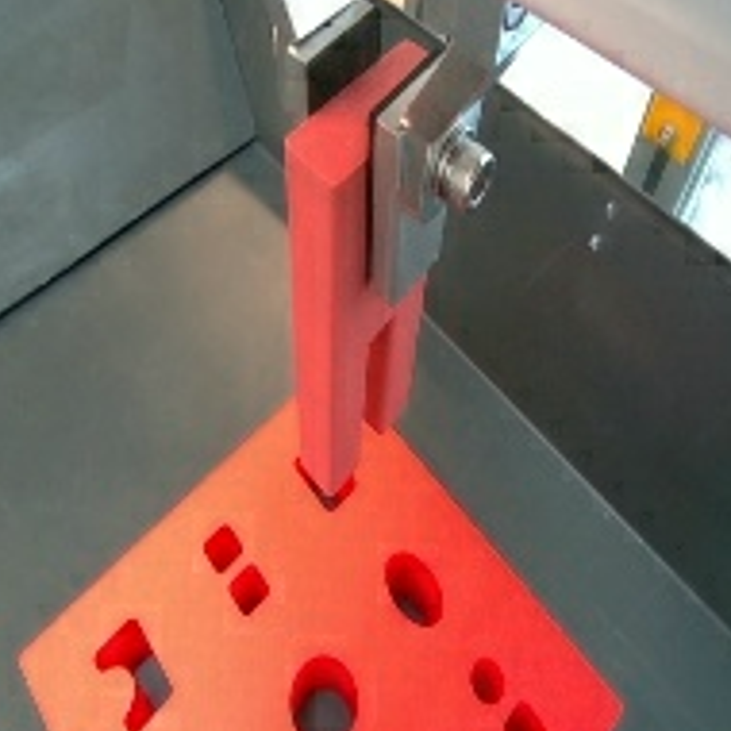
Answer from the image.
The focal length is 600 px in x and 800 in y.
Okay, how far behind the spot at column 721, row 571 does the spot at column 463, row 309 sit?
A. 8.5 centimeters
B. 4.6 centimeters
A
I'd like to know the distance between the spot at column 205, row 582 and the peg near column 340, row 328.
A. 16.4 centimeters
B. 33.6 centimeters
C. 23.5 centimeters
C
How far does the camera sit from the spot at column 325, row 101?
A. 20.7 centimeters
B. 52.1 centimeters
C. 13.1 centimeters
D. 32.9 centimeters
C
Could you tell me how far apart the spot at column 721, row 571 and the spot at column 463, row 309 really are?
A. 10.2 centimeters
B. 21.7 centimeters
B
